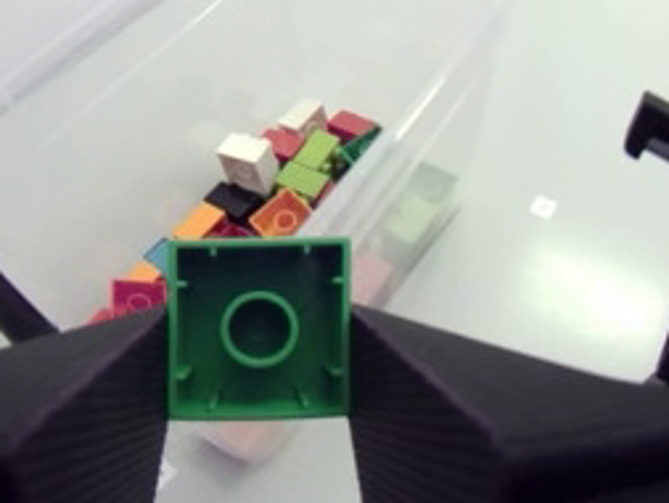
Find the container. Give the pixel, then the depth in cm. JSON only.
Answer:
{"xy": [99, 43], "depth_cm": 27.1}

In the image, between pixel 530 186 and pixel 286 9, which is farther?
pixel 530 186

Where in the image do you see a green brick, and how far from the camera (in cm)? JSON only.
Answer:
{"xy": [263, 334], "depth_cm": 10.4}

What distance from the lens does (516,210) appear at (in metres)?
0.39

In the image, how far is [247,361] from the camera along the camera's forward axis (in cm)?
9.9

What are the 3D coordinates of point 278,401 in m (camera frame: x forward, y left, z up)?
(0.104, 0.009, -0.027)

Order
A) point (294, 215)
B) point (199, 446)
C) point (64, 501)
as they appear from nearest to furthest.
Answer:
point (64, 501) < point (199, 446) < point (294, 215)

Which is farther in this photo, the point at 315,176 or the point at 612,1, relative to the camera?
the point at 612,1

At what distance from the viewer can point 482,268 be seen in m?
0.37

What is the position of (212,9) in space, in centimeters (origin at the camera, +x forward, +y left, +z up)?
(31.6, 6.8, 13.7)

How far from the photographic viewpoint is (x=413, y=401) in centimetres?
7.0

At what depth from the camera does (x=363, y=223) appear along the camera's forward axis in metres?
0.19

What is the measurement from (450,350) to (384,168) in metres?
0.13

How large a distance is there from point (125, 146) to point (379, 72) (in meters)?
0.17

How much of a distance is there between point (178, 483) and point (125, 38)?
24.4 centimetres

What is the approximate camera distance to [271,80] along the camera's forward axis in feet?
1.28

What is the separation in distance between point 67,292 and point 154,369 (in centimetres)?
26.3

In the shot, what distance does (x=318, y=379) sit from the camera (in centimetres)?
10.5

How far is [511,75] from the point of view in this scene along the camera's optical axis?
0.47 m
